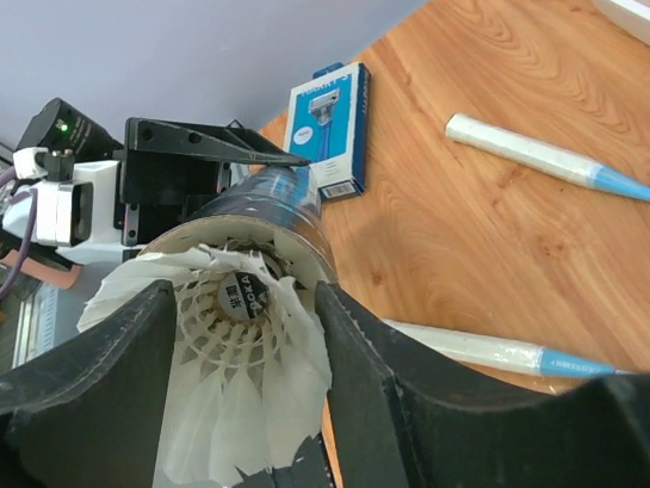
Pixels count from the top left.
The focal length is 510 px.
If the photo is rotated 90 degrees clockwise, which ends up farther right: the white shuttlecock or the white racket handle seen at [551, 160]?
the white racket handle
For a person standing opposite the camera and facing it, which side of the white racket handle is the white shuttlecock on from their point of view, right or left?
right
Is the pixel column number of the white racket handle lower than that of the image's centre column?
no
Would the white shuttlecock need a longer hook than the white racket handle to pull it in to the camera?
no
